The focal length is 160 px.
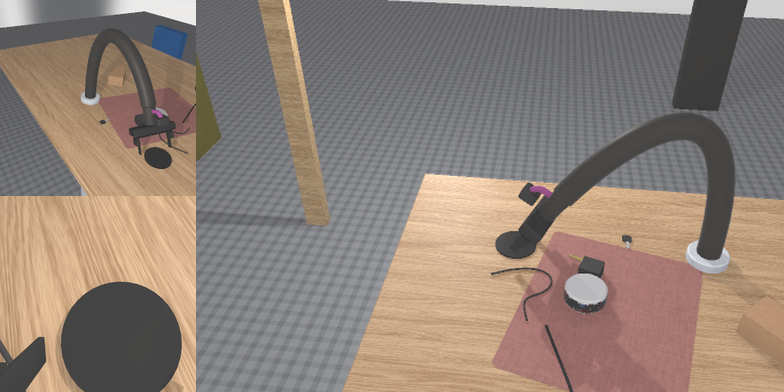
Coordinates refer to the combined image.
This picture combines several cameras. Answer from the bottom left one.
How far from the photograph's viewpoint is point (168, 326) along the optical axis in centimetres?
12.1

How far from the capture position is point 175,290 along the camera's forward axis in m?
0.135

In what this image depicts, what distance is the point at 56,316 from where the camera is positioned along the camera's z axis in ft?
0.470

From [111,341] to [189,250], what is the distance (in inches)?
4.41

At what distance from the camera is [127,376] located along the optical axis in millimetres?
112

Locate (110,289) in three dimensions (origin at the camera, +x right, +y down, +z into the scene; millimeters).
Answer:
(11, -4, 141)

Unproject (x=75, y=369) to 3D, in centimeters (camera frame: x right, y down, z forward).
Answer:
(-1.6, 5.6, 12.0)

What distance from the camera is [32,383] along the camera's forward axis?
125mm

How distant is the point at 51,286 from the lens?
156 mm

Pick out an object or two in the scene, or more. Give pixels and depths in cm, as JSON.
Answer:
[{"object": "coaster", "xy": [121, 343], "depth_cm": 12.2}]

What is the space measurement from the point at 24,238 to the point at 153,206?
0.146 meters

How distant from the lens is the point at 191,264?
5.60 inches

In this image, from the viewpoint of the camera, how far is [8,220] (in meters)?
0.201
